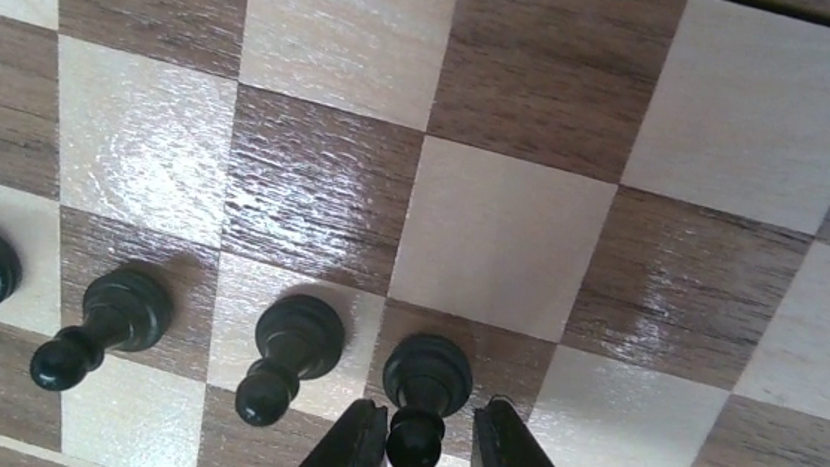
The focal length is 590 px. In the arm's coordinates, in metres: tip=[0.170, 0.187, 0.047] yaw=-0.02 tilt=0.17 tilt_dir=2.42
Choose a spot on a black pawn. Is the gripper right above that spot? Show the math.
Black pawn: at (425, 375)
Spot straight below the gripper: (434, 434)
Gap right in the picture ~ -0.003 m
Gap up in the picture ~ 0.007 m
Picture right, in the arm's axes = (cos(yaw), sin(yaw)) = (cos(-0.02), sin(-0.02)) = (1.000, -0.020)
Picture up, in the arm's axes = (-sin(yaw), cos(yaw)) = (0.020, 1.000)
Move = gap right * picture right + gap up * picture up = -0.003 * (1.000, -0.020) + 0.007 * (0.020, 1.000) = (-0.003, 0.007) m
Goal = tip + move = (0.170, 0.187) + (-0.003, 0.007) = (0.167, 0.194) m
Distance to move = sqrt((-0.003)**2 + 0.007**2) = 0.008 m
Lined up (within 0.02 m)? 0.008 < 0.02, so yes
